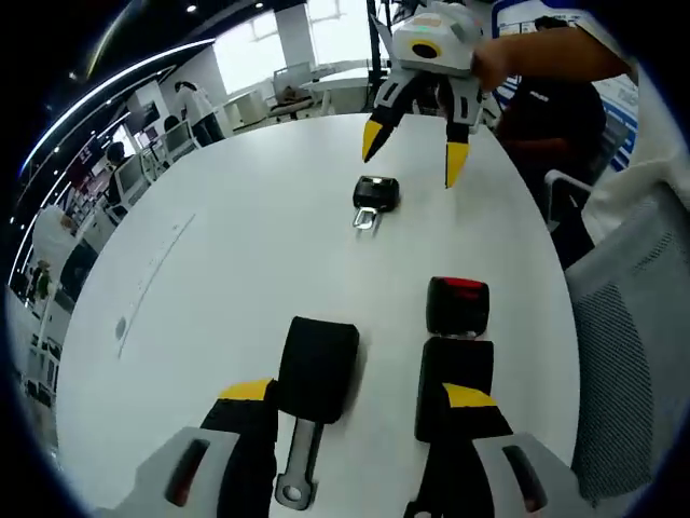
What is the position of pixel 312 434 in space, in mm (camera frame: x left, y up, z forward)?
(31, -114, 134)

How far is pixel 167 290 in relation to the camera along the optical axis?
0.772ft

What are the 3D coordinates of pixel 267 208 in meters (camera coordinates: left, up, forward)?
(0.124, 0.094, 0.297)

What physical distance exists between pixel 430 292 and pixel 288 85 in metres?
3.04

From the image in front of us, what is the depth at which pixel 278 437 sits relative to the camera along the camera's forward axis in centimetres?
13.9

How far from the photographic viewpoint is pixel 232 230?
0.923 feet

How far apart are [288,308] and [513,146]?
0.57 m

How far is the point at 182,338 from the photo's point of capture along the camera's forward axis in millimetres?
193

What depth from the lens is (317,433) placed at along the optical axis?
0.14m

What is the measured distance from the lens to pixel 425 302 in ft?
0.64

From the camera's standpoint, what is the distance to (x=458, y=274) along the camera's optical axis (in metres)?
0.21

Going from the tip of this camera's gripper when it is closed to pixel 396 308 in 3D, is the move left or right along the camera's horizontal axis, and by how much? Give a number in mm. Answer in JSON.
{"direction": "right", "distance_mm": 32}

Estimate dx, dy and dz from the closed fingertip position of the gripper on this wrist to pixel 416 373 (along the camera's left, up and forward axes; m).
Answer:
(-0.044, -0.017, 0.045)

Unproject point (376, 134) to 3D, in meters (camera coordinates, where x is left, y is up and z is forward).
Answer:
(-0.023, 0.154, 0.214)

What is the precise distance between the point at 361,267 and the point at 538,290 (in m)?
0.19

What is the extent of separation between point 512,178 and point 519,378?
1.069 feet

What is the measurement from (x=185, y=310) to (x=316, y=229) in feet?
0.61

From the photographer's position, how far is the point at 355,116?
1.730 ft

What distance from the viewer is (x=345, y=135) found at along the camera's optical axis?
1.410ft

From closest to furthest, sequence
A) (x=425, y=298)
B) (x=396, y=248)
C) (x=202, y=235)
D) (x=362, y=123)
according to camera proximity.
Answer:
(x=425, y=298), (x=396, y=248), (x=202, y=235), (x=362, y=123)

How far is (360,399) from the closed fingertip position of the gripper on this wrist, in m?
0.05

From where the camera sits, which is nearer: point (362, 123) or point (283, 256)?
point (283, 256)

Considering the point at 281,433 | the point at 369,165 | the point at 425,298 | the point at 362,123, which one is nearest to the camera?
the point at 281,433

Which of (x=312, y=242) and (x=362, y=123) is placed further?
(x=362, y=123)

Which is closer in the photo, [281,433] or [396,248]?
[281,433]

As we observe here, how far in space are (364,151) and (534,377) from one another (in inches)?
11.22

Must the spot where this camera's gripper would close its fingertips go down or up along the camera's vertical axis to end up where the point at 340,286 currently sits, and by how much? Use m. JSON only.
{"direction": "up", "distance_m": 0.048}
